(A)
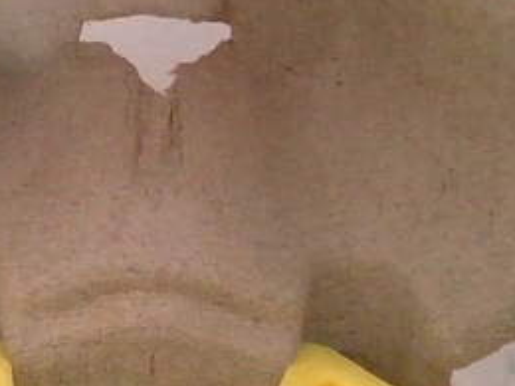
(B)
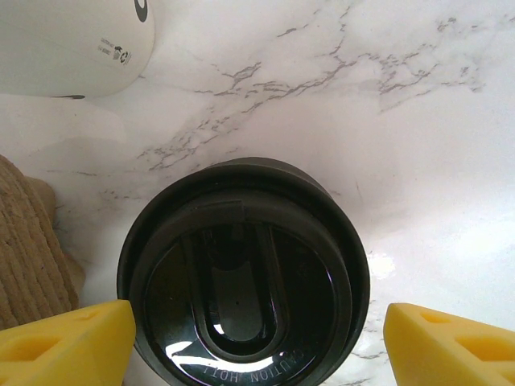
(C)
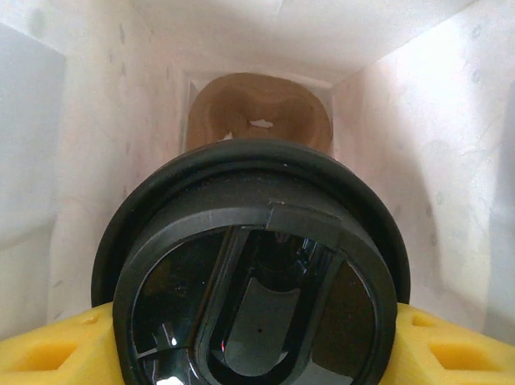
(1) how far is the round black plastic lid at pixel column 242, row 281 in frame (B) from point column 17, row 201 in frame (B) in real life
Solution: roughly 80 mm
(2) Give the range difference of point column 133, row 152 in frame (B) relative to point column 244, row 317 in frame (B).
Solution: roughly 58 mm
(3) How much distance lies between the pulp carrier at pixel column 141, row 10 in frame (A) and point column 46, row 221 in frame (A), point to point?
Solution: roughly 43 mm
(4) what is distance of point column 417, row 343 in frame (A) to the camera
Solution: roughly 98 mm
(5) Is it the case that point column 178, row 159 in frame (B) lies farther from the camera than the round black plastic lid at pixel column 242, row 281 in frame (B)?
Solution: yes
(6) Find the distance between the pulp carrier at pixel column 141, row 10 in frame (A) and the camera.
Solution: roughly 122 mm
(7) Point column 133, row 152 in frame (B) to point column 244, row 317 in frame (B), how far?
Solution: roughly 100 mm
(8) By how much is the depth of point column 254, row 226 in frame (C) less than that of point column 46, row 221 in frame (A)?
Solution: 21 mm
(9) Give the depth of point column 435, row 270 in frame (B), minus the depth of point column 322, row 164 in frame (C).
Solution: 67 mm
